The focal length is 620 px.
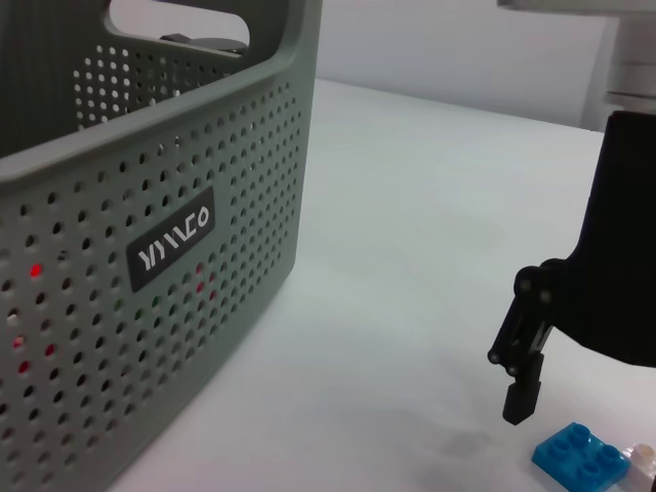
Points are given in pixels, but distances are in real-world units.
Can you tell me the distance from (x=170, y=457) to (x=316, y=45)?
0.728 ft

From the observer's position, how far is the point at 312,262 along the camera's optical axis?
1.446 feet

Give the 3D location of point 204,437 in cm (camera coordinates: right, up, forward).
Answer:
(-5.5, -8.9, 29.7)

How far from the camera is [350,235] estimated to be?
47.9 centimetres

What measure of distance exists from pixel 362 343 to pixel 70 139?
224 millimetres

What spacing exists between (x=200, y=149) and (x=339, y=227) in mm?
251

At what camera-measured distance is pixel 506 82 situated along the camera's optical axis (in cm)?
78.6

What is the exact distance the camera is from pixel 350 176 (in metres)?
0.578

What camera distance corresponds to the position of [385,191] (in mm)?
556

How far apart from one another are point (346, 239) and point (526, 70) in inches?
17.07

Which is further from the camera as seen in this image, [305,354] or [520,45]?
[520,45]

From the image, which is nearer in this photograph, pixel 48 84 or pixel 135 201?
pixel 135 201

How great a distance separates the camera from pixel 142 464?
28.0 centimetres

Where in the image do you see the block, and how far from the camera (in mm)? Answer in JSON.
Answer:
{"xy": [579, 458], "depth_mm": 295}

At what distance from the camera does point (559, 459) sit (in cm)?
29.3

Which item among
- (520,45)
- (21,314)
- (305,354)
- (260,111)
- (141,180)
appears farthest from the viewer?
(520,45)

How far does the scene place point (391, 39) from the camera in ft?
2.667

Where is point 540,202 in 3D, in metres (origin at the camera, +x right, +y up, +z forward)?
(0.194, 0.042, 0.557)
